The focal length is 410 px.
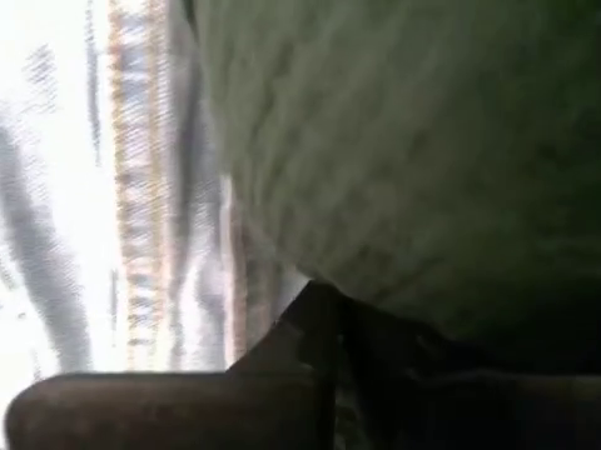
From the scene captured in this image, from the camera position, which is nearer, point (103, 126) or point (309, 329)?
point (309, 329)

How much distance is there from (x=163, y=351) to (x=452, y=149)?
0.411 ft

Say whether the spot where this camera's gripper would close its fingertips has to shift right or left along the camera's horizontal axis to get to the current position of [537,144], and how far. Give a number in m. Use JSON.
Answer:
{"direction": "right", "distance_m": 0.029}

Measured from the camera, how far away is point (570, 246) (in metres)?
0.07

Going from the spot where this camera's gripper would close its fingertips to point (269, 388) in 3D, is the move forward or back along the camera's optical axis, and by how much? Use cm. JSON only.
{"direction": "back", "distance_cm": 7.4}

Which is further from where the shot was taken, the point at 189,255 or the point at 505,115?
the point at 189,255

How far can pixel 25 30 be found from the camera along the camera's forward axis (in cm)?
11.0

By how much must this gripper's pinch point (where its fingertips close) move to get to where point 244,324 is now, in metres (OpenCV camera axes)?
(-0.029, 0.016, 0.034)

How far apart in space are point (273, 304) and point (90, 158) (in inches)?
2.98

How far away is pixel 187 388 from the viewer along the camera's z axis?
35mm

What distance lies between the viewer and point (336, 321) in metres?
0.08

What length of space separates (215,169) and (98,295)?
0.07 m

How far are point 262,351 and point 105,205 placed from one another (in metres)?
0.09

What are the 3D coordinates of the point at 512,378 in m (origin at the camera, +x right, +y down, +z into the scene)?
(0.018, 0.013, 0.035)

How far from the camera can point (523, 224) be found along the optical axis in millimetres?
69

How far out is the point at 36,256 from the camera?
0.14 m

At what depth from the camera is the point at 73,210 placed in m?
0.13

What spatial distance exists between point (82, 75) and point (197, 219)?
53mm

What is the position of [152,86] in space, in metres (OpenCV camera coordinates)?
(-0.042, -0.039, 0.113)

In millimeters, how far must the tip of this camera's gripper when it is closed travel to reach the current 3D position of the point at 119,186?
75

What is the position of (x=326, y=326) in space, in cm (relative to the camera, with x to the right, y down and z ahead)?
(0.5, 1.8, 7.3)

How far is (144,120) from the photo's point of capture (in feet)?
0.38

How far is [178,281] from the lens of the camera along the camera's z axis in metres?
0.14

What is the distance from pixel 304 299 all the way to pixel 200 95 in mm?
67
